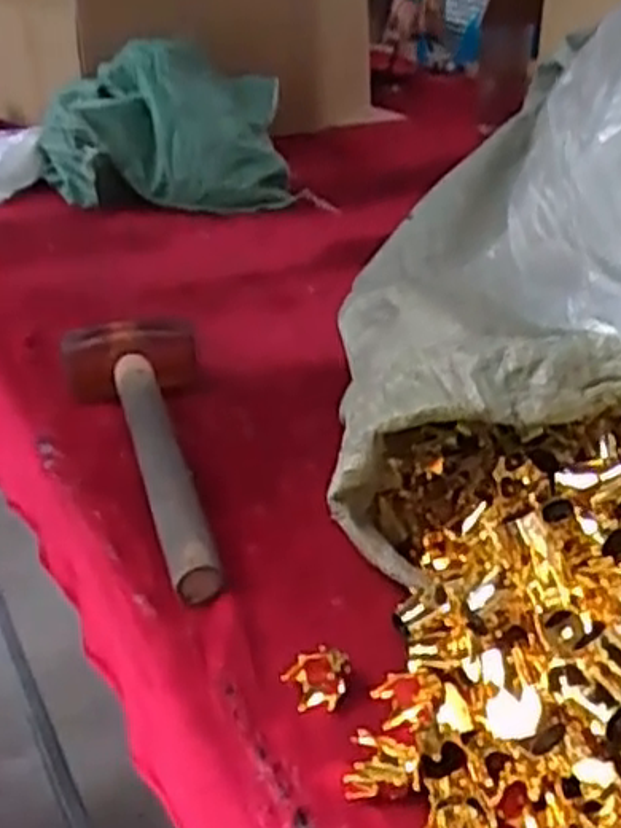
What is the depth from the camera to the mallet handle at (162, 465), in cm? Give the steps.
Edges: (129, 354), (205, 602)
Actual size across the view ≈ 17.0 cm
Size in pixels = sqrt((205 - 129)^2 + (602 - 354)^2) = 259 px
Focal length ≈ 1000 px
Distance = focal length * actual size / size in pixels = 1000 * 17.0 / 259 = 65.6 cm
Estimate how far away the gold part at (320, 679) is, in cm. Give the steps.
Edges: (280, 678), (349, 678)
Actual size across the view ≈ 3.4 cm
Size in pixels = 349 - 280 = 69 px
Distance = focal length * actual size / size in pixels = 1000 * 3.4 / 69 = 49.3 cm
